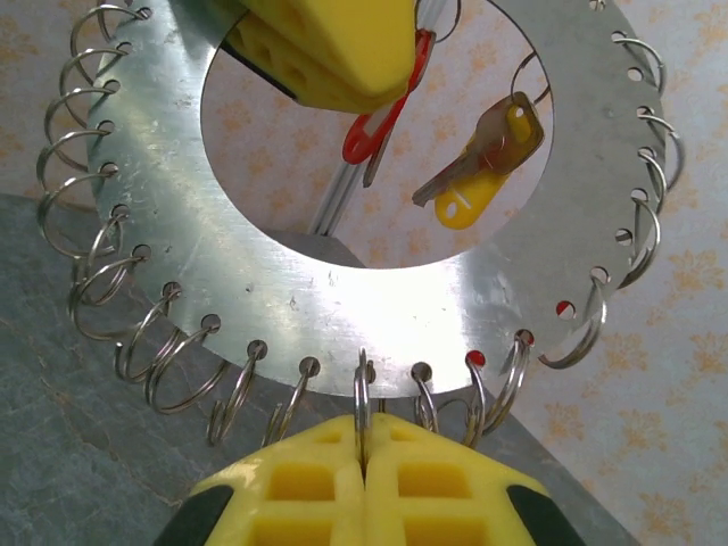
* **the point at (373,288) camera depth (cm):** 9.8
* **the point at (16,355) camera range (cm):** 35.4
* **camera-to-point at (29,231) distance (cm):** 48.9
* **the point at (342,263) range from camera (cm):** 81.0
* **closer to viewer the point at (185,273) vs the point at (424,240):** point at (185,273)
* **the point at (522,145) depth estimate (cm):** 11.9
